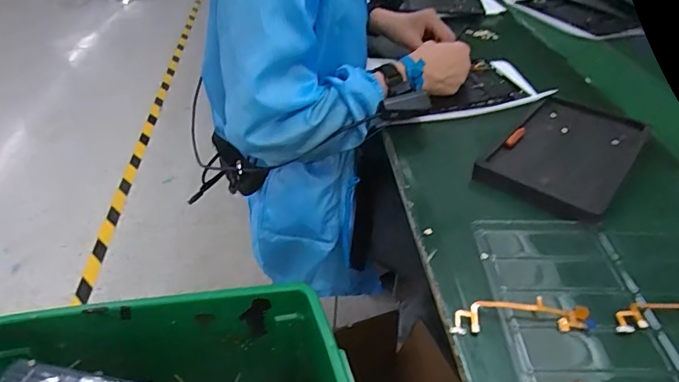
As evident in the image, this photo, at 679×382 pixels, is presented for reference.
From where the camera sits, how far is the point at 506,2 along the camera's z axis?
49.50 inches

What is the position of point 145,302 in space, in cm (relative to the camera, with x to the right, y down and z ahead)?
(-25.1, 14.4, 59.9)

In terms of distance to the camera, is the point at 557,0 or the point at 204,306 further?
the point at 557,0

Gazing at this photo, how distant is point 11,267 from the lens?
4.854ft

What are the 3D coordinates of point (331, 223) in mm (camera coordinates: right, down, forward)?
(-14, 56, 809)

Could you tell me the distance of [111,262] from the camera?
1.475m

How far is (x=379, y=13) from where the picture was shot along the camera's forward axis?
92.3 centimetres

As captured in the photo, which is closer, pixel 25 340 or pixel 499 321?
pixel 499 321

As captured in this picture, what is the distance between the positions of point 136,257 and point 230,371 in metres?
0.941

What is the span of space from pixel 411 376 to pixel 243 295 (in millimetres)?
505

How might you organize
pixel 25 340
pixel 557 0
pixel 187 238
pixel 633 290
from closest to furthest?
pixel 633 290 < pixel 25 340 < pixel 557 0 < pixel 187 238

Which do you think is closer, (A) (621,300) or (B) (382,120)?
(A) (621,300)

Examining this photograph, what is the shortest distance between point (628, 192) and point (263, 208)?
22.65 inches

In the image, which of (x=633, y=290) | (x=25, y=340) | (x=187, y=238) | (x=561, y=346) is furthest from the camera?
(x=187, y=238)

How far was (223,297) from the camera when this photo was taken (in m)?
0.612

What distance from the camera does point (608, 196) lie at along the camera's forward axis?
549 millimetres

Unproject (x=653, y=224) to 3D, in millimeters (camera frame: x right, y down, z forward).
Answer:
(361, 39, 531)

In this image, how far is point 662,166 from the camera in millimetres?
625

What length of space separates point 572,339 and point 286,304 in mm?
357

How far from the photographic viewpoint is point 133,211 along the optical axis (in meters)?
1.694

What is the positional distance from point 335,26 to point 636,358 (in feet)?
1.725

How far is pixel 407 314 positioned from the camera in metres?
1.061

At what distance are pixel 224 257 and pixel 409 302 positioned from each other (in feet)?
2.295
